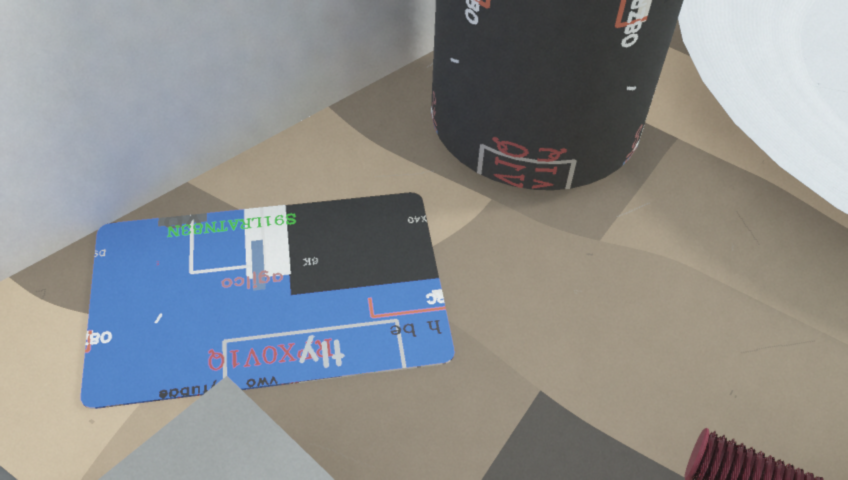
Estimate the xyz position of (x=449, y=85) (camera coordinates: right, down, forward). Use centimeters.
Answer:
(0.7, -4.0, 21.8)

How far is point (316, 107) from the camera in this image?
0.250 m

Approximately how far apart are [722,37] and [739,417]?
0.120 meters

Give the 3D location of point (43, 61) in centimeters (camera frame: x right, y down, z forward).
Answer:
(-8.1, -3.8, 18.1)

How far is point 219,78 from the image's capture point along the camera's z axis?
0.217 meters

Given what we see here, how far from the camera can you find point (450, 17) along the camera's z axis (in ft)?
0.665

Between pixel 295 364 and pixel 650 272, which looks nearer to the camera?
pixel 295 364

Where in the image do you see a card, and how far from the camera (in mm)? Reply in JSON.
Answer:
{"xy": [262, 299], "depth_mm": 209}

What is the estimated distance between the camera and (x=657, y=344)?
0.204 meters

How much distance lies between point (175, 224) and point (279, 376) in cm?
5.5

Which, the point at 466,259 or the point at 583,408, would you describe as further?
the point at 466,259

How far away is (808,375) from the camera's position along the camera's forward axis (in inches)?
7.88

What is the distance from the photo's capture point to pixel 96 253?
8.51 inches

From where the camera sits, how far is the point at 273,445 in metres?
0.153

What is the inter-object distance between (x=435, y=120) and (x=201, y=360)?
0.092 m

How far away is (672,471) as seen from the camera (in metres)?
0.184

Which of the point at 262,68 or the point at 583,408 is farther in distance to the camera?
the point at 262,68
